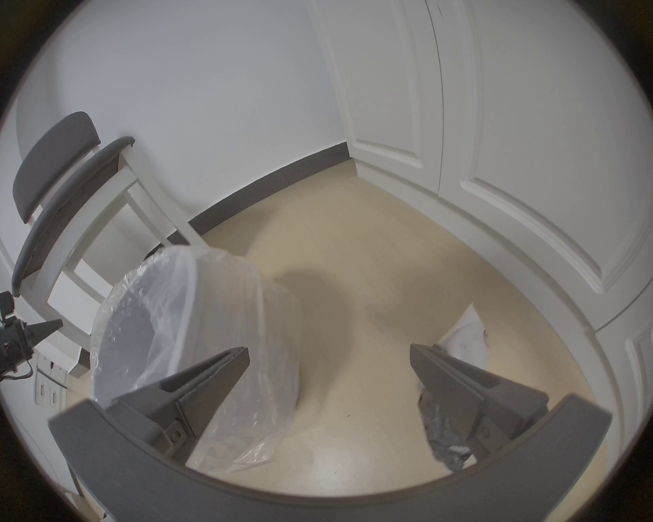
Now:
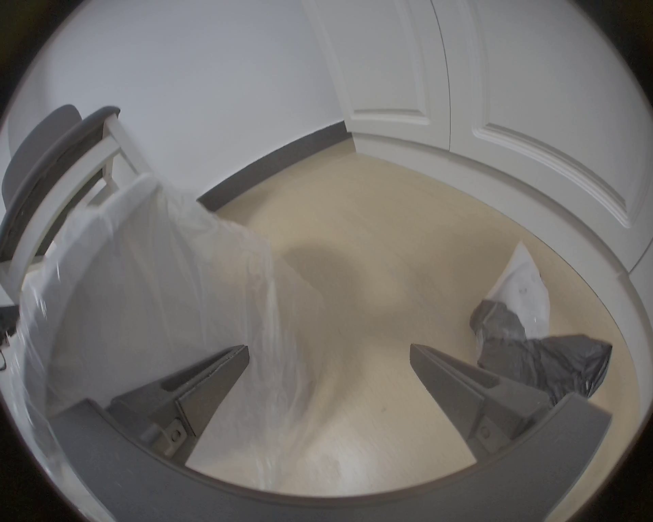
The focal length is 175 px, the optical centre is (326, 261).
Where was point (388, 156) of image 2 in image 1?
[386, 186]
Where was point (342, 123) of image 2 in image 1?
[345, 146]
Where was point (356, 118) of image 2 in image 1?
[358, 147]
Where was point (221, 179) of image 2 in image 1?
[230, 193]
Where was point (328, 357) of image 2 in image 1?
[312, 371]
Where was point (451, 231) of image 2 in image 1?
[427, 273]
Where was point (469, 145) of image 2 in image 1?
[456, 194]
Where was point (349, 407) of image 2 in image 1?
[323, 410]
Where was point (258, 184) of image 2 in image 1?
[264, 199]
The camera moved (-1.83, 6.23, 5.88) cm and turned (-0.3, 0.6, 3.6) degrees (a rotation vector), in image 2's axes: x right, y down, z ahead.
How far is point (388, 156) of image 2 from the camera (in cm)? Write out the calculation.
Same point in image 1: (386, 186)
Lens distortion: too large to triangulate
Depth ≈ 46.7 cm
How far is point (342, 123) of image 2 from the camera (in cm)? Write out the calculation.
Same point in image 1: (345, 146)
Lens distortion: too large to triangulate
Depth ≈ 67.9 cm
